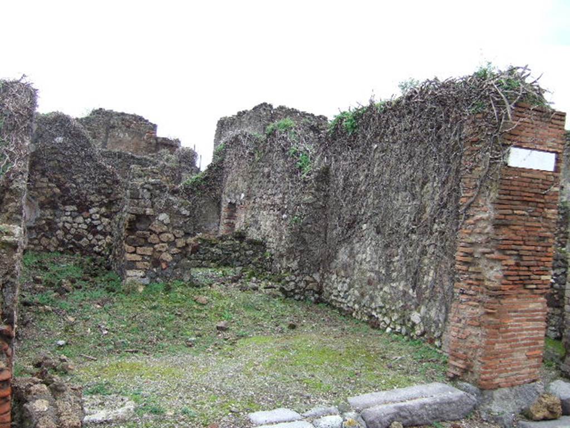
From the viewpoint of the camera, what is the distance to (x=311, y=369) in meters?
5.75

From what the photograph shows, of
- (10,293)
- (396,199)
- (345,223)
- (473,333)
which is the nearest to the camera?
(10,293)

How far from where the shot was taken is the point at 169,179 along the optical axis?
31.4 feet

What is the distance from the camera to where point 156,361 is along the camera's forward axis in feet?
19.2

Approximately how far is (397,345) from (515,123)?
136 inches

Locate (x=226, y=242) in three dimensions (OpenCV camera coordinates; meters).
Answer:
(-1.45, 0.70, 11.98)

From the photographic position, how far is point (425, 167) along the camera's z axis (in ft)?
24.0

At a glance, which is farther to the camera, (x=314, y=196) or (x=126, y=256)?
(x=314, y=196)

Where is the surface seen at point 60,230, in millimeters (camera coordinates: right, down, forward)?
(-4946, 363, 10570)

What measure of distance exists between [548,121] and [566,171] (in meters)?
11.7

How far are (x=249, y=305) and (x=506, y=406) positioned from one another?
444cm

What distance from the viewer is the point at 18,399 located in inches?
153

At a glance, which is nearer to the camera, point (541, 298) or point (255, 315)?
point (541, 298)

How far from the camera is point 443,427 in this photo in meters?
4.92

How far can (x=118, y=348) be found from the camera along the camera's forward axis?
6.19 metres

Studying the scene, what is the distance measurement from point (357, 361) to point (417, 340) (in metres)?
1.30

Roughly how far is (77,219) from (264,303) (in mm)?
4926

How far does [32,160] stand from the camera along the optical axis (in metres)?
10.6

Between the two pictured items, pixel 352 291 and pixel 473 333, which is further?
pixel 352 291

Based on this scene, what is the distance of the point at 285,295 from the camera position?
9695 millimetres

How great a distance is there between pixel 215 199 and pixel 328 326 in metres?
9.64

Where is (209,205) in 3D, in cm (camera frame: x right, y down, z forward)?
(-268, -29, 1700)

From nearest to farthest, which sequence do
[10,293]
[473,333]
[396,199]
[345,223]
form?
[10,293] → [473,333] → [396,199] → [345,223]
